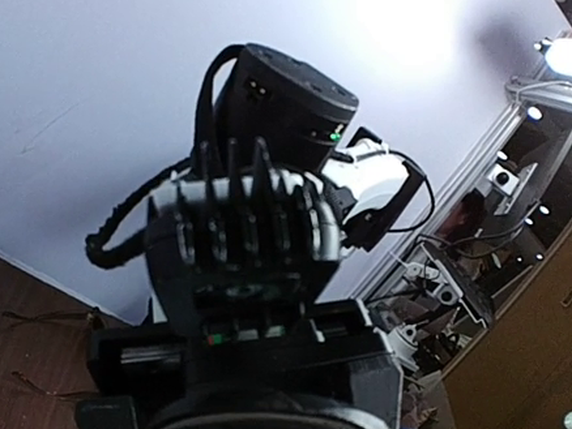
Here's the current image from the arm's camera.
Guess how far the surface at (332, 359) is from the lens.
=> Roughly 136 millimetres
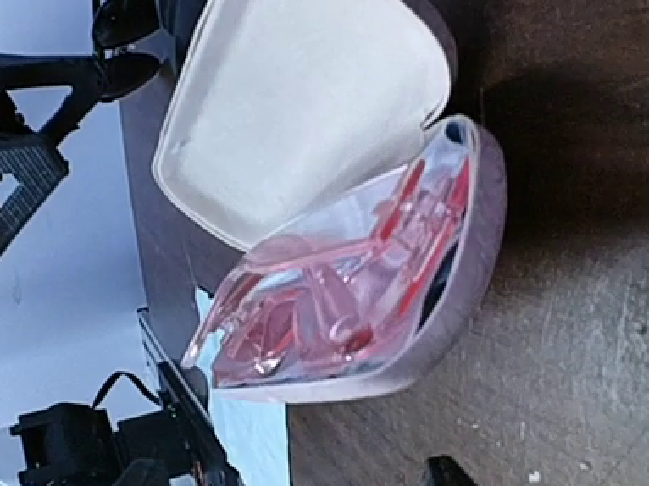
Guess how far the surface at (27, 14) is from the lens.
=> Roughly 519 millimetres
